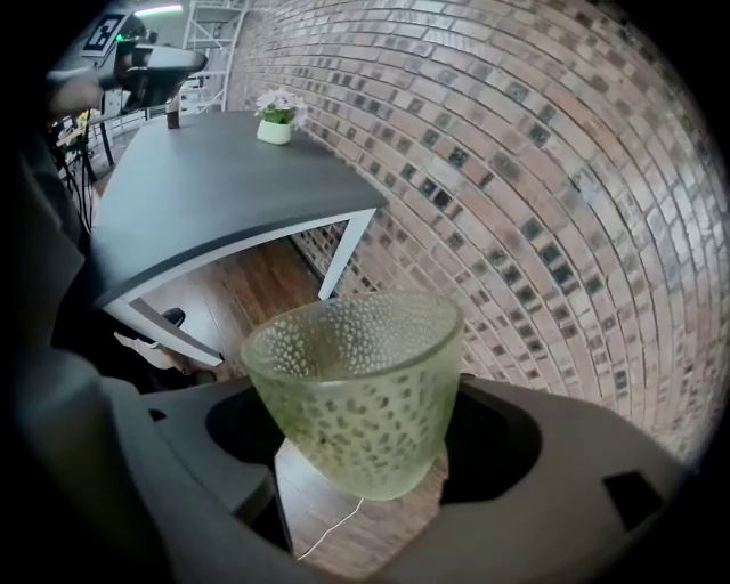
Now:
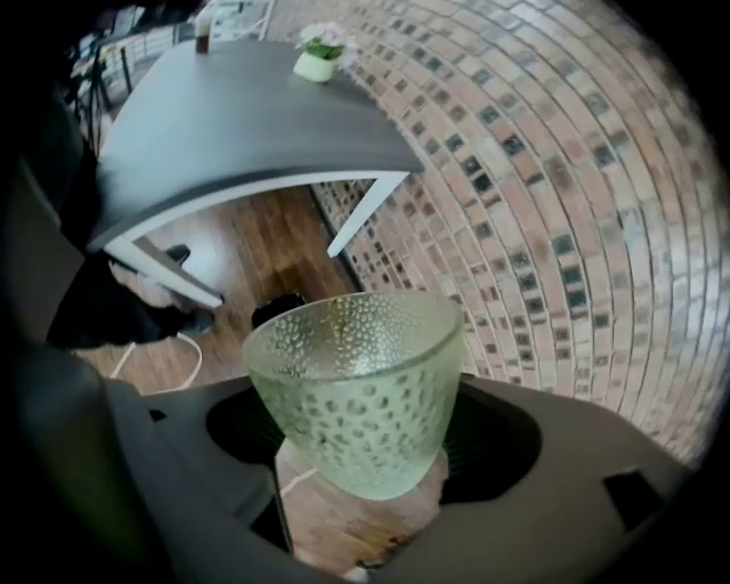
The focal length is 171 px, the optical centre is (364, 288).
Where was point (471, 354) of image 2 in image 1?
[480, 360]
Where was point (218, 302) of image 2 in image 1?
[218, 361]
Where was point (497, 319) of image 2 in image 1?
[495, 320]
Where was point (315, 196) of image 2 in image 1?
[298, 247]
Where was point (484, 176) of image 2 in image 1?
[441, 192]
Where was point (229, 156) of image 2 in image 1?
[214, 219]
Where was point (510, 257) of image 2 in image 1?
[487, 257]
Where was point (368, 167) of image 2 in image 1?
[340, 210]
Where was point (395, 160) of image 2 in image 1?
[361, 199]
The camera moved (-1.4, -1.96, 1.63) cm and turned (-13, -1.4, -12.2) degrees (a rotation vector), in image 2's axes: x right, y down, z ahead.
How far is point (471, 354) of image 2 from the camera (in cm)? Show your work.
Same point in image 1: (480, 360)
Lens distortion: too large to triangulate
Depth by eye ≈ 61.4 cm
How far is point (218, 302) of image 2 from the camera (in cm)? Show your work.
Same point in image 1: (218, 361)
Lens distortion: too large to triangulate
Depth by eye ≈ 75.8 cm
